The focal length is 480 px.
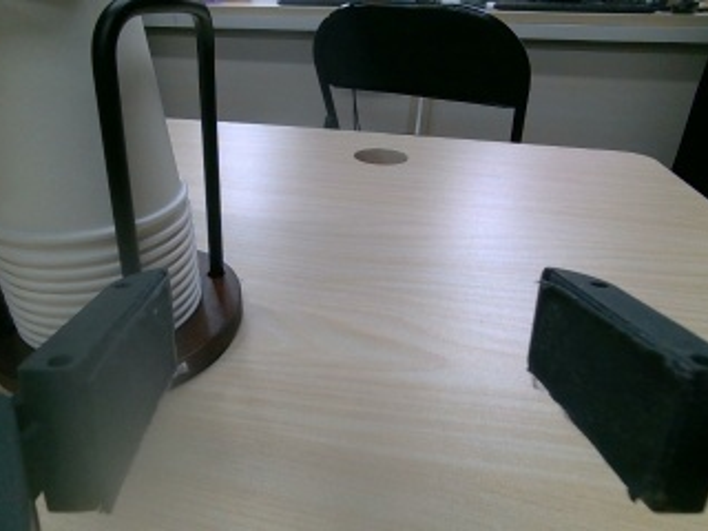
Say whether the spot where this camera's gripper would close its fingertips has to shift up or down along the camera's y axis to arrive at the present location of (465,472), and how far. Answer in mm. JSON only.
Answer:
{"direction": "down", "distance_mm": 60}

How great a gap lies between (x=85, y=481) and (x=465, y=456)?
127 millimetres

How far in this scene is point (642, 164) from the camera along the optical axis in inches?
17.81

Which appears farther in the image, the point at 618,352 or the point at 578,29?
the point at 578,29

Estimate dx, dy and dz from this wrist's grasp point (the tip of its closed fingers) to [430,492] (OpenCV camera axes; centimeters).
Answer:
(2.4, 6.3, 3.7)

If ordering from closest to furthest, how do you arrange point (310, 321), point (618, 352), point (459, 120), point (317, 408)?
point (618, 352) → point (317, 408) → point (310, 321) → point (459, 120)

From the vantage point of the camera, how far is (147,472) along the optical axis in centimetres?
14.6

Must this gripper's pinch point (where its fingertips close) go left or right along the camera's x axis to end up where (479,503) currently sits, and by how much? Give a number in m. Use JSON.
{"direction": "right", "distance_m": 0.039}

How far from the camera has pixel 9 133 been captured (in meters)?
0.135

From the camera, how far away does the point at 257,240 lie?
288 millimetres

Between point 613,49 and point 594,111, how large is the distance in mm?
161

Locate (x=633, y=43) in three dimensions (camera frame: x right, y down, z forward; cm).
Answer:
(72.9, -58.3, 132.0)

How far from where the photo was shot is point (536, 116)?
4.758ft

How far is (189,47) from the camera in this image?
5.020ft

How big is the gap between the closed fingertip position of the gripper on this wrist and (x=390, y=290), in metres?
0.136

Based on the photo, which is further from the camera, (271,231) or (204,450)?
(271,231)

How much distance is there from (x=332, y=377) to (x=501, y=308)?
0.096 metres

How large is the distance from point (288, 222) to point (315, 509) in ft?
0.661

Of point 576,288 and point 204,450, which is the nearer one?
point 576,288

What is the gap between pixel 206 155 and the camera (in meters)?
0.203

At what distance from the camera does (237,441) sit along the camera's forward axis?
0.523 feet

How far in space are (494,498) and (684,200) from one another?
33.0 centimetres

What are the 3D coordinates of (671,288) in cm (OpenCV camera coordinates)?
(16.5, 1.2, 26.5)

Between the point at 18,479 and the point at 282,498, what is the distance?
0.108 metres

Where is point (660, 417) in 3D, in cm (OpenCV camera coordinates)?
(3.9, 1.9, 6.5)

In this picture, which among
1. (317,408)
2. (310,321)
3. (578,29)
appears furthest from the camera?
(578,29)

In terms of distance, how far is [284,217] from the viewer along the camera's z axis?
0.317m
